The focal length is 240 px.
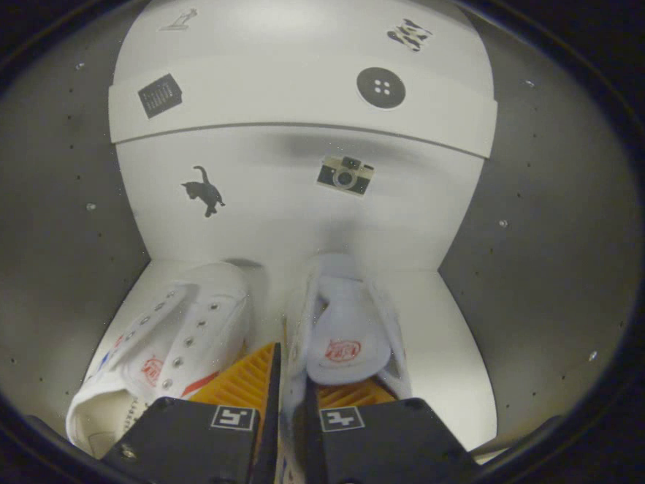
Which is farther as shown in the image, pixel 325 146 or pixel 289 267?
pixel 289 267

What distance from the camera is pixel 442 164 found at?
0.186 metres

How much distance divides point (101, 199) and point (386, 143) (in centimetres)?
24.9

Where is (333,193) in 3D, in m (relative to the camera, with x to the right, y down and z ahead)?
(0.010, -0.047, 0.198)

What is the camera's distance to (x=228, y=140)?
158 mm

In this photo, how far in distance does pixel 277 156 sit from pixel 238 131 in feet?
0.129

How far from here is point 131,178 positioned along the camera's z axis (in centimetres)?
15.8

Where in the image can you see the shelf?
[452, 352]

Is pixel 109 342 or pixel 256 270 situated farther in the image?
pixel 256 270

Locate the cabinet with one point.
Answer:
(36, 242)

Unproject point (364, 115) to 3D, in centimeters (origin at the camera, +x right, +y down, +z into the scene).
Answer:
(3.7, -11.3, 15.6)

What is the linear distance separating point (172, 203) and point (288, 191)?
0.111 meters

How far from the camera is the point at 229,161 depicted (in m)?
0.169

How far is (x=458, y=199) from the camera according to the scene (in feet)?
0.686

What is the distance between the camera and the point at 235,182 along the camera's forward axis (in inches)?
7.13

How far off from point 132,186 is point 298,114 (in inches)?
6.67

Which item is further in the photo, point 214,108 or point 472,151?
point 472,151

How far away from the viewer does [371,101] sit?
150 mm

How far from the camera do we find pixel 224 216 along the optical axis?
0.659 feet
